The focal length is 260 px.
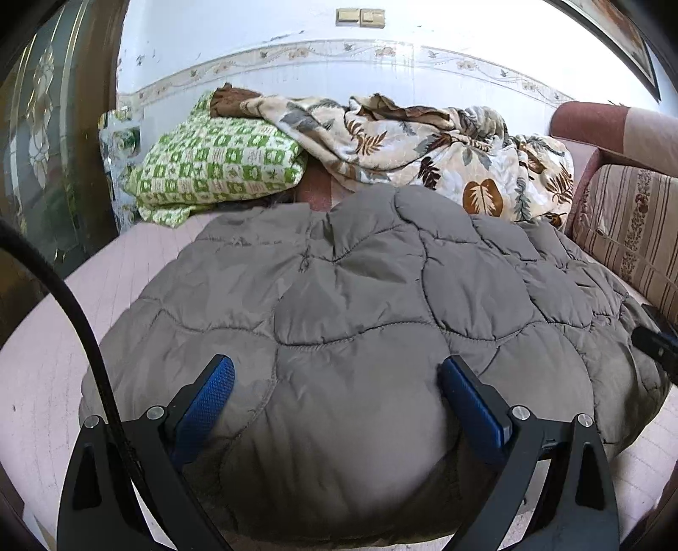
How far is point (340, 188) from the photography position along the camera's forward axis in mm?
587

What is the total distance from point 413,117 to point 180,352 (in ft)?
2.46

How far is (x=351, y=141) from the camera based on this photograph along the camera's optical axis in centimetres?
53.4

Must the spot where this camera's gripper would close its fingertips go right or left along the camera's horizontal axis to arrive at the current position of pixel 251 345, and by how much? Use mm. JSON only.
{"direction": "left", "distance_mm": 47}

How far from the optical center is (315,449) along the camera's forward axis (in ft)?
0.28

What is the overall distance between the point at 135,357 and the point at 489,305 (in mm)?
216

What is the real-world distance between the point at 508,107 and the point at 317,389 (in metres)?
1.12

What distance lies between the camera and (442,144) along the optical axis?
559mm

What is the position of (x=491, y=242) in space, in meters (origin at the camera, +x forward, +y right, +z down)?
(0.219, 0.150, -0.039)

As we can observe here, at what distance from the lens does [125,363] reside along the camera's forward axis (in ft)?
0.37

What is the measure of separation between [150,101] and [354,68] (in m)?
0.86

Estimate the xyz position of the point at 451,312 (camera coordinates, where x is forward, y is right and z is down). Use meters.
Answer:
(0.132, 0.063, 0.016)

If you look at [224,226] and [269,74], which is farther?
[269,74]

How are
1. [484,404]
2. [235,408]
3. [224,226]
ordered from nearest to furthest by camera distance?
[484,404] → [235,408] → [224,226]

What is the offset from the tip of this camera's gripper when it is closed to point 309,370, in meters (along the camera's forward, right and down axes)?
(-0.017, -0.013, 0.006)

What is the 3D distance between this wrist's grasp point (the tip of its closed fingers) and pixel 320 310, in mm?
24

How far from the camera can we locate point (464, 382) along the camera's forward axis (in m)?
0.09

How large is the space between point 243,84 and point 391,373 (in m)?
1.02

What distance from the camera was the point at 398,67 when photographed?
648 millimetres

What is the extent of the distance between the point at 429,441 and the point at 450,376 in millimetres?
29

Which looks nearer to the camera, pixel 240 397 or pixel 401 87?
pixel 240 397

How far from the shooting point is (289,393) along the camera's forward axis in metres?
0.11

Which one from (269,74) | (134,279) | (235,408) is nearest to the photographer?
(235,408)

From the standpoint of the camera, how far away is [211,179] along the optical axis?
20.41 inches

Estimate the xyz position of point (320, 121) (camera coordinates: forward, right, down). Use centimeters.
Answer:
(58.9, -4.4, -42.5)

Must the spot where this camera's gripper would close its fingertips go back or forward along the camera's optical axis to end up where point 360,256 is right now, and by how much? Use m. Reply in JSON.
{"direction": "forward", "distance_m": 0.045}

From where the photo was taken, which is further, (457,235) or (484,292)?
(457,235)
